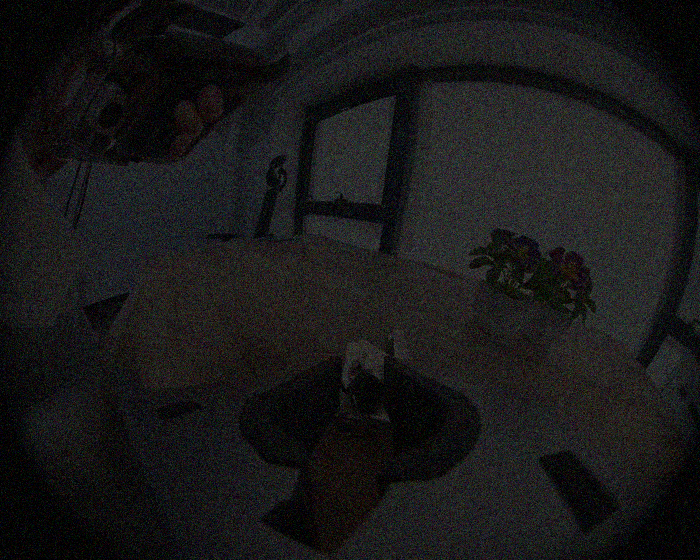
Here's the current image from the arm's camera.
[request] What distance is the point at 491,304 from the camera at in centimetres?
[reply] Maybe 19.2 cm.
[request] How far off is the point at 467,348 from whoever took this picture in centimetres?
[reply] I'd estimate 17.4 cm.
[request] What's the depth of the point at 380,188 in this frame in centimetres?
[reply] 91.5 cm, roughly.
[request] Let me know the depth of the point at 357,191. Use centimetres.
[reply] Depth: 102.5 cm.
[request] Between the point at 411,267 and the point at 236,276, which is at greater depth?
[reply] I'd go with the point at 411,267.
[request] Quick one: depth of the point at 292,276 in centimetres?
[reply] Approximately 32.2 cm.
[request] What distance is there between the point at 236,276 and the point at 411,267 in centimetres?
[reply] roughly 44.8 cm
